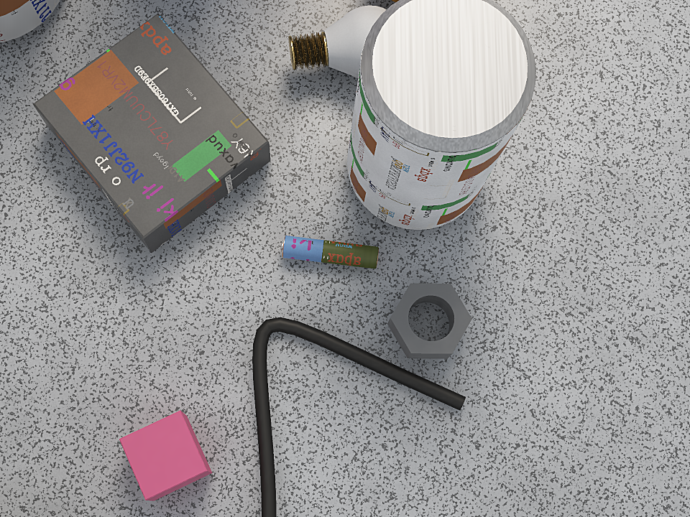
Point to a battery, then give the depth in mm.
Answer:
[330, 252], 494 mm

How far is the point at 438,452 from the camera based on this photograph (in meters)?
0.486

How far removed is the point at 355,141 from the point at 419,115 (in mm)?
68

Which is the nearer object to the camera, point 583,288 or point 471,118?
point 471,118

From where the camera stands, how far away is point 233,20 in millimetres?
529

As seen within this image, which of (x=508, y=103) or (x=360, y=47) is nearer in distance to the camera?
(x=508, y=103)

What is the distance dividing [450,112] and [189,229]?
16.3 centimetres

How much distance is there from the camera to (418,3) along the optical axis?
1.321 feet

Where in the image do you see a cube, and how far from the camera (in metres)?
(165, 456), 0.453 metres

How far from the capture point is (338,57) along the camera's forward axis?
501 mm

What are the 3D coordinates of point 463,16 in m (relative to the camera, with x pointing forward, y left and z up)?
(0.402, -0.045, 0.091)

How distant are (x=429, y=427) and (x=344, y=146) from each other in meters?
0.140

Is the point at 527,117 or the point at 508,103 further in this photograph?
the point at 527,117

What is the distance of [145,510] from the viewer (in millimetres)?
475

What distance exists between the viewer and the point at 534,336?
1.640 ft

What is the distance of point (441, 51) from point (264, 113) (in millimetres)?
142

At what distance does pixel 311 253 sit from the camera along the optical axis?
49.4 cm

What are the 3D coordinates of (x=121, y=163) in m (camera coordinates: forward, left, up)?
(0.480, 0.100, 0.043)

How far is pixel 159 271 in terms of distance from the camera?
1.638 feet
